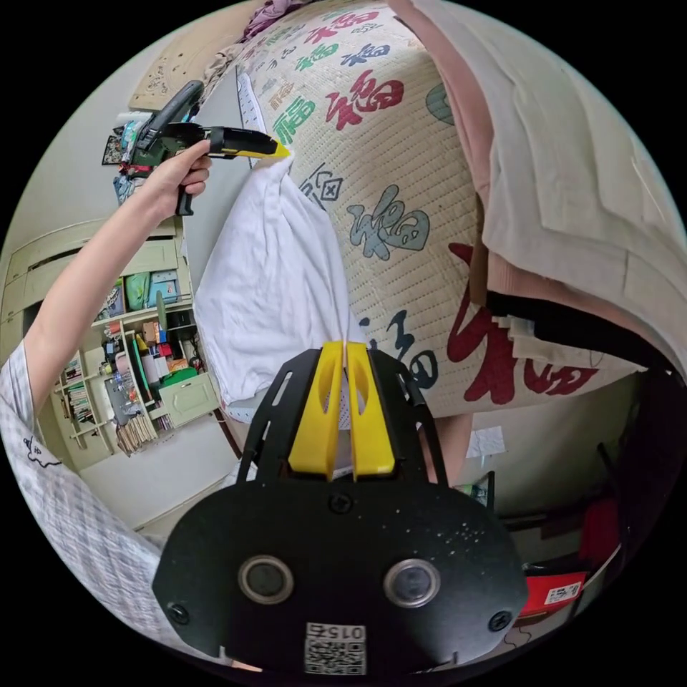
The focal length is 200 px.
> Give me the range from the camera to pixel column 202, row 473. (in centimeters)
230.9
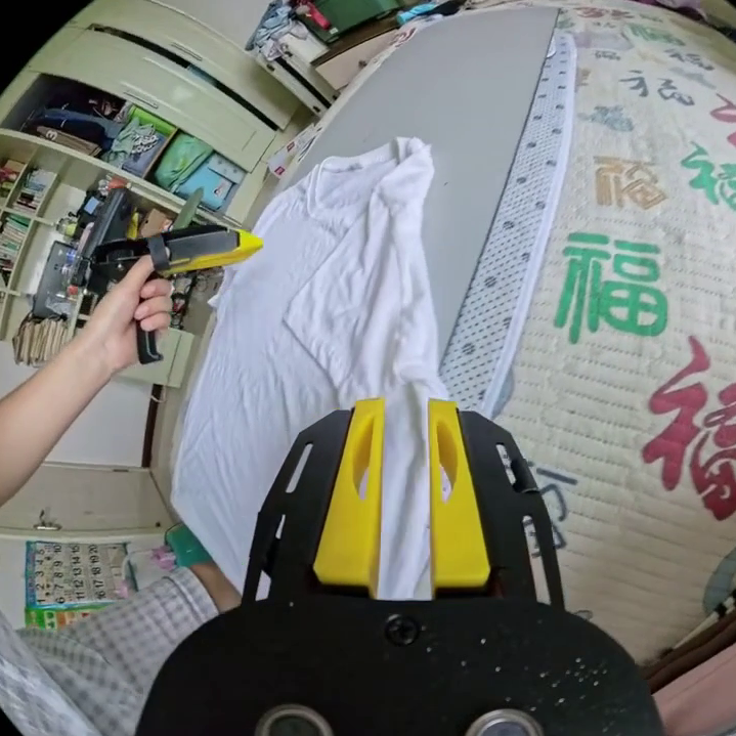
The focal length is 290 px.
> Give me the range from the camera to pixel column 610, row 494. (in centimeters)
16.9
